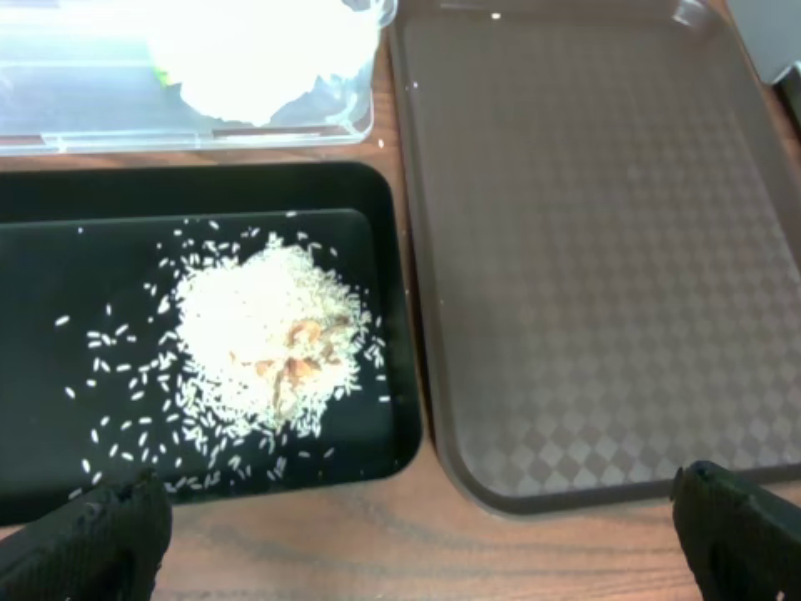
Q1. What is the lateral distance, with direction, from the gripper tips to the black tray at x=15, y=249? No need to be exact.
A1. left: 0.24 m

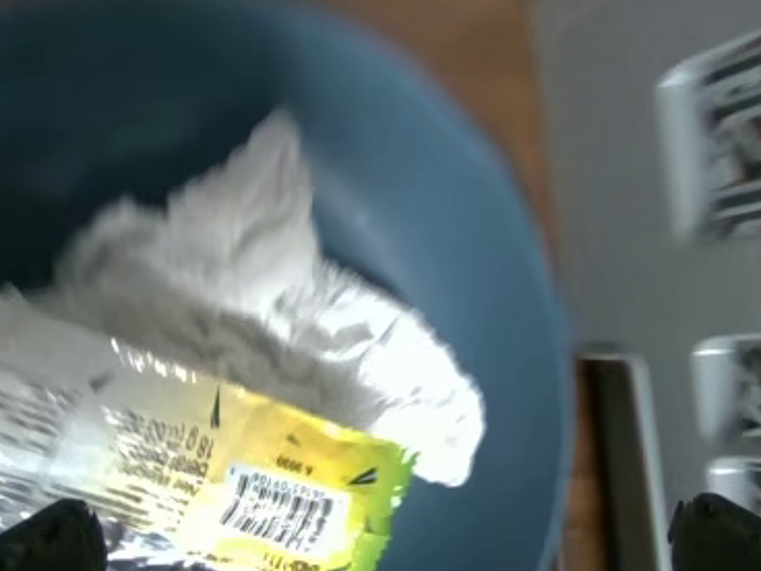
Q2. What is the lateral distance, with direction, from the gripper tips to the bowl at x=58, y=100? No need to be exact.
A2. left: 0.08 m

